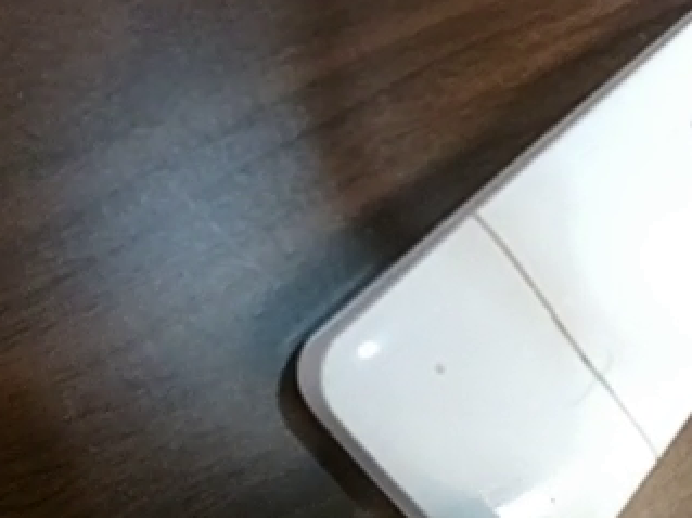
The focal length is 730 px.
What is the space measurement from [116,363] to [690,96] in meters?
0.114

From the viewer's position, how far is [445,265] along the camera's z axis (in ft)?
0.347

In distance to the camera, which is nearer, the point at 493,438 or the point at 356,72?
the point at 493,438

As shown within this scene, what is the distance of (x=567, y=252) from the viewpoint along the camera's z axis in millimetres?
113

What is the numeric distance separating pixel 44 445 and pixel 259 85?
65 millimetres

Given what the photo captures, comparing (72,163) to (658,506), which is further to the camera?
(658,506)

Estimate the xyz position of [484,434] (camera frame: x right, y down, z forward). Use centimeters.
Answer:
(2.0, 2.6, 10.3)

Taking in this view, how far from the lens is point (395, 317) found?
10.2 cm

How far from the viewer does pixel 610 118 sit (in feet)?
0.396

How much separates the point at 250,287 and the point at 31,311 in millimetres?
34

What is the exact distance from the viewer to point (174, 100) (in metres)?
0.112

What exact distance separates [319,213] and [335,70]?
0.025 meters

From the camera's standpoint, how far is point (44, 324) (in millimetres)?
101

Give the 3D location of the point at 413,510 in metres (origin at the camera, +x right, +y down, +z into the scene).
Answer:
(0.009, 0.036, 0.101)

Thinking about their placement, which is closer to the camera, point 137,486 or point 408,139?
point 137,486

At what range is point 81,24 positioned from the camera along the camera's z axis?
10.8cm

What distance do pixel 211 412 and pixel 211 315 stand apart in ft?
0.048

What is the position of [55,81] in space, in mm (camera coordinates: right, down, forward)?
(-46, -26, 106)

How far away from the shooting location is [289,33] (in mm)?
120

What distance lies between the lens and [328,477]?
0.112 metres

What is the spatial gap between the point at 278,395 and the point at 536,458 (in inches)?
1.59
